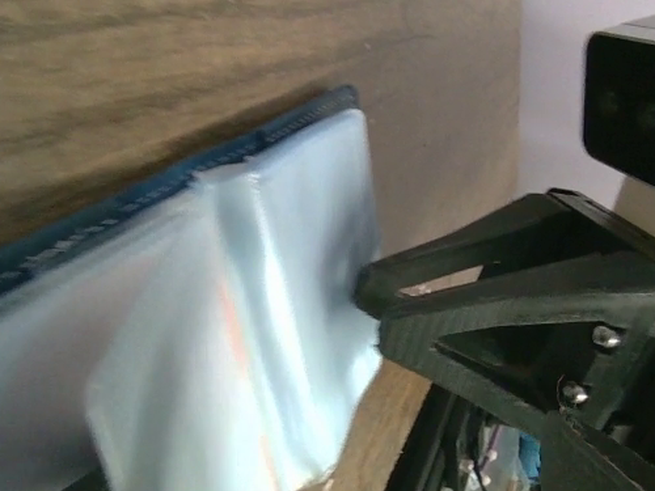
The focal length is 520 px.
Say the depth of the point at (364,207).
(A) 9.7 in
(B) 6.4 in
B
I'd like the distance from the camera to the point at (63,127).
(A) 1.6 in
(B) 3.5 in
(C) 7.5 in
B
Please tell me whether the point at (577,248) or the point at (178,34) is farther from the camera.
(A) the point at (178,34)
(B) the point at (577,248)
B
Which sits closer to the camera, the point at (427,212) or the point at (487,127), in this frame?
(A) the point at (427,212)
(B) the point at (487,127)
A
